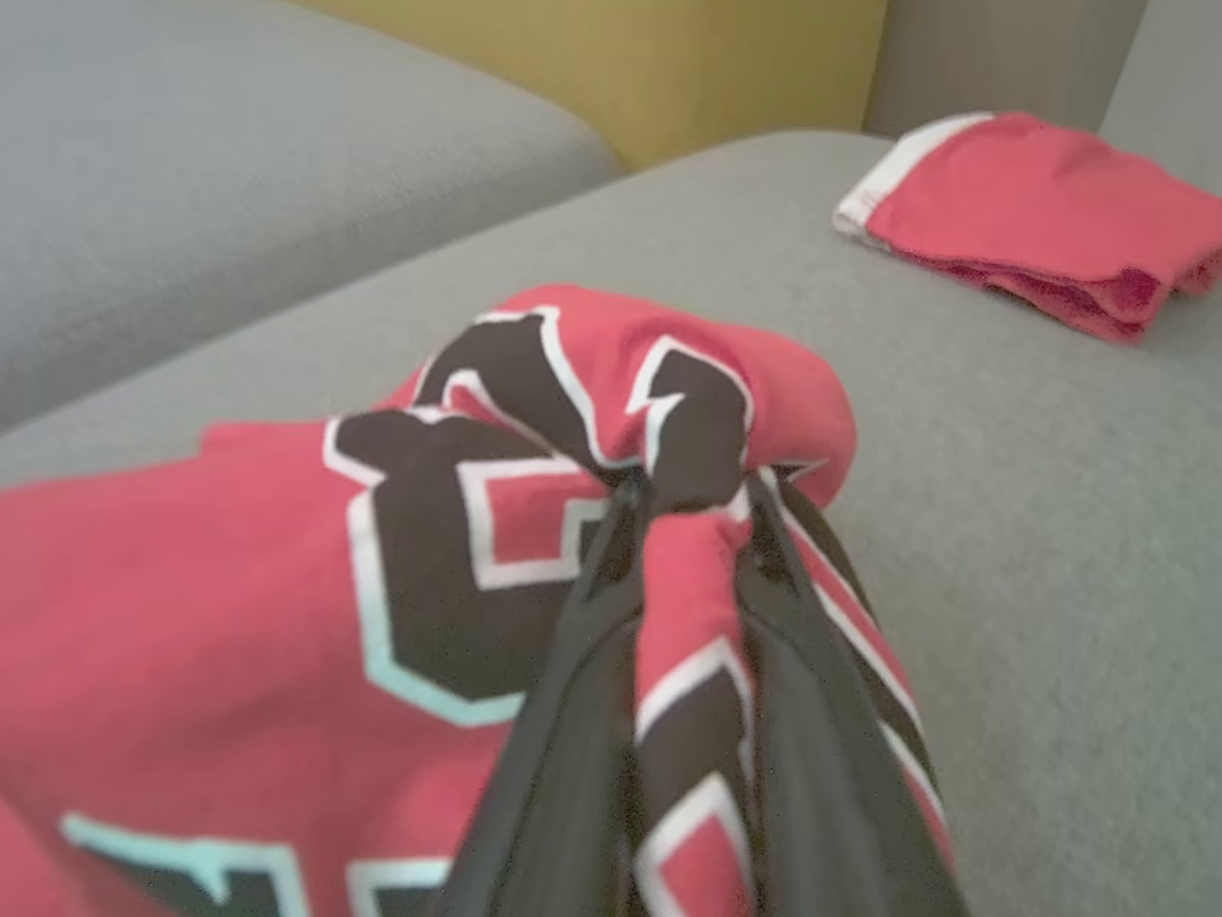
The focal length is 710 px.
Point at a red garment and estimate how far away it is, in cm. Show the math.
Position in the image: (1000, 199)
Edges: (892, 152), (1213, 285)
Size in pixels = √((1213 - 892)² + (285 - 152)²) = 347 px
Real size ≈ 17.2 cm
Distance = focal length × real size / size in pixels = 710 × 17.2 / 347 = 35.2 cm
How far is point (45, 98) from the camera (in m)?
0.54
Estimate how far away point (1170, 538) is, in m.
0.23
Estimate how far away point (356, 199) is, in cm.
46.8
